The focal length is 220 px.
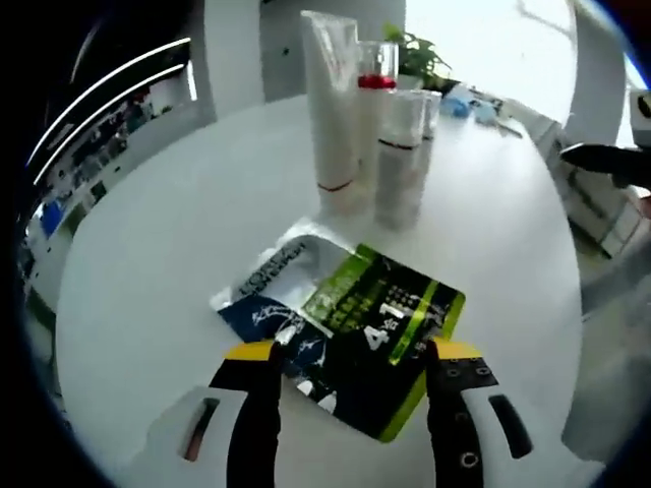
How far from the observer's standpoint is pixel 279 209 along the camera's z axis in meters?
0.221

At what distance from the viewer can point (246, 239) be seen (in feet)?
0.633

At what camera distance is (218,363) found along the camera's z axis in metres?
0.114

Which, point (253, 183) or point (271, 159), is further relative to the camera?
point (271, 159)

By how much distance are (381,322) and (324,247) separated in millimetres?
81

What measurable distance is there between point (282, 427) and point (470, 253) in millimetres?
201

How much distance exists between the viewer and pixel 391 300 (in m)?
0.147

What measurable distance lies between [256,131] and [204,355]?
0.516 metres

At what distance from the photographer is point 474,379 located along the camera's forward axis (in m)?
0.066

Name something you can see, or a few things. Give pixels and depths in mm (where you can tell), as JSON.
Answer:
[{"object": "shorter white bottle", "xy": [400, 158], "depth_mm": 134}, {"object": "red band", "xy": [376, 82]}, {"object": "potted plant", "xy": [415, 51]}, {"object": "tall white tube", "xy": [334, 107], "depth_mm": 120}, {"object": "white table", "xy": [153, 275]}]

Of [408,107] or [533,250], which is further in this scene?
[533,250]

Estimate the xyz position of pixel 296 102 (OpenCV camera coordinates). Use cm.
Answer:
(-21.7, -62.4, 73.7)

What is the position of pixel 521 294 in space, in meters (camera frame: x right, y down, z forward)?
(0.155, 0.040, 0.144)

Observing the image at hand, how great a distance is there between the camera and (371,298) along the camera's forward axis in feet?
0.487

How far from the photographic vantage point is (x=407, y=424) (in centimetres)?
9.1

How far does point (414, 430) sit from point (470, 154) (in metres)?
0.440

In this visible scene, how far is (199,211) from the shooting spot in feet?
0.751

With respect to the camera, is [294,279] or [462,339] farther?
[294,279]
